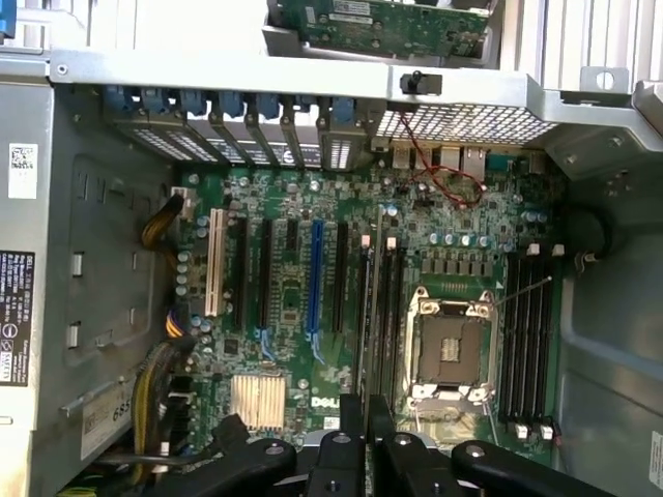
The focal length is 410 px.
Question: What depth would a depth sensor at the camera report for the point at [482, 235]? Answer in a sentence.
Answer: The camera is 0.342 meters from the point at [482, 235].

Question: Which is farther from the spot the photo was taken from, the point at [37, 188] or the point at [184, 199]? Answer in a sentence.
Answer: My answer is the point at [184, 199].

Question: I want to know how far the point at [443, 426] is from the camera. Answer in a sentence.
Answer: The camera is 0.343 meters from the point at [443, 426].

Question: Check whether the distance from the camera to the point at [510, 266] exceeds 0.2 meters.
Answer: Yes.

Question: The point at [142, 126] is further than the point at [40, 243] by how much? Answer in a sentence.
Answer: It's 0.046 meters deeper.

